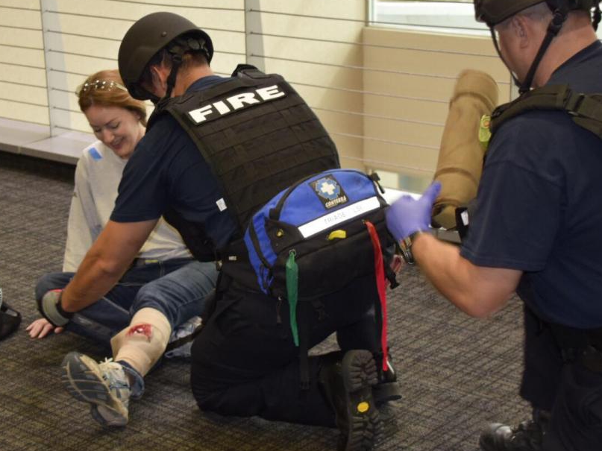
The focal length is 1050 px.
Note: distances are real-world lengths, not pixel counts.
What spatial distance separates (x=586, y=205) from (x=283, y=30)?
9531mm

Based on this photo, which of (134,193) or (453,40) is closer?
(134,193)

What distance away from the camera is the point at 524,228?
6.57ft

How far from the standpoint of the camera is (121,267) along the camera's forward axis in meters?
2.97

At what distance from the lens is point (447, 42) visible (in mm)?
11204

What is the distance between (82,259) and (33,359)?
37 cm

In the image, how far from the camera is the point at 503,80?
1048 cm

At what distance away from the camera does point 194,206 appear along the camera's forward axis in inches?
113

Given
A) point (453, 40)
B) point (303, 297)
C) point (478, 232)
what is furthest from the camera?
point (453, 40)

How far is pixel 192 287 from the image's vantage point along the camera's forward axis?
341cm

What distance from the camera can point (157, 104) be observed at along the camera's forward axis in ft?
9.74

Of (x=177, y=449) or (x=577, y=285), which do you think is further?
(x=177, y=449)

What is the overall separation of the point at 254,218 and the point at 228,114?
334mm

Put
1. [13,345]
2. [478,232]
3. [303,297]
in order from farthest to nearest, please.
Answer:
[13,345], [303,297], [478,232]

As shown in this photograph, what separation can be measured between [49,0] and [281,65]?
19.3ft

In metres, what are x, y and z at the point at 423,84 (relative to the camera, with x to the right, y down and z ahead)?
(1.33, -1.53, 11.40)

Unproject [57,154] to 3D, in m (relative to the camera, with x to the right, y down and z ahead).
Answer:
(-1.24, -0.36, 5.28)

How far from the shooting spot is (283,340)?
2886mm

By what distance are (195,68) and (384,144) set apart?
9.49 m

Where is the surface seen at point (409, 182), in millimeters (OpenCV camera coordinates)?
(1335, -535, 12998)

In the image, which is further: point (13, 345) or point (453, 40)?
point (453, 40)

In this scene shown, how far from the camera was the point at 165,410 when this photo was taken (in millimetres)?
3140

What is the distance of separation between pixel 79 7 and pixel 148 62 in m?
5.81
